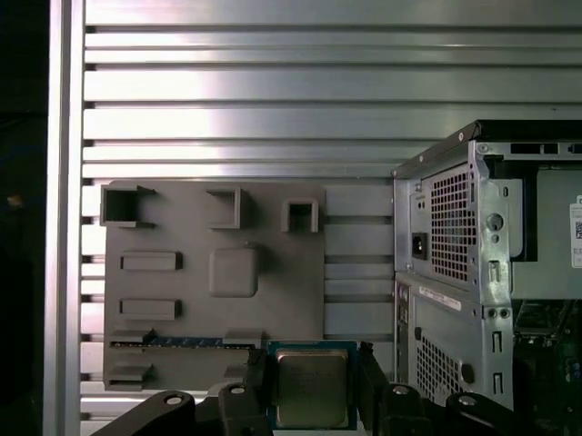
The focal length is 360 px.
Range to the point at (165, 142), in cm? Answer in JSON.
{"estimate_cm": 36.9}
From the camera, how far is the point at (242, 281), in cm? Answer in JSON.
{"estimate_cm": 21.8}
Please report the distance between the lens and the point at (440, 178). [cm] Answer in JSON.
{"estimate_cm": 28.1}
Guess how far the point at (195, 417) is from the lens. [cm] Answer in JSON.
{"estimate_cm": 10.1}
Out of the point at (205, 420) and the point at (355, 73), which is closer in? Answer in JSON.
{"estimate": "point at (205, 420)"}
